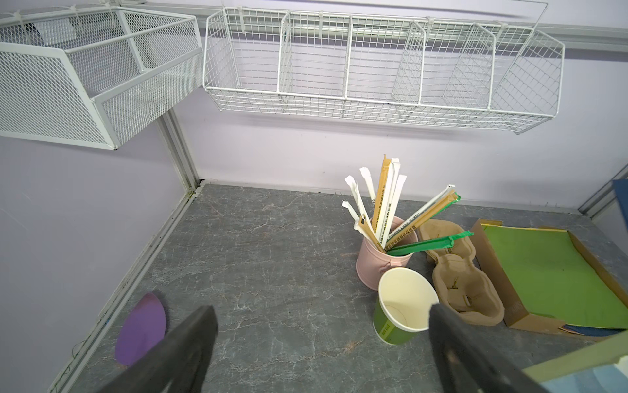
<question>Kindly provide the distance between the surface at <90, 112> and the surface at <341, 310>. Report lengths in cm. Answer in JSON.</question>
<answer>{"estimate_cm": 44.9}</answer>
<question>How much distance separates the camera from the surface at <117, 301>? Report lengths in cm. Answer in JSON.</question>
<answer>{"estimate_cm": 45.1}</answer>
<question>How far is the surface at <220, 265> from the surface at <371, 266>? Report lengths in cm. Answer in JSON.</question>
<answer>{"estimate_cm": 31.6}</answer>
<question>Give me the direct distance from the surface at <439, 57> to the surface at <117, 301>. Report lengths in cm. Answer in JSON.</question>
<answer>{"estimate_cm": 80.7}</answer>
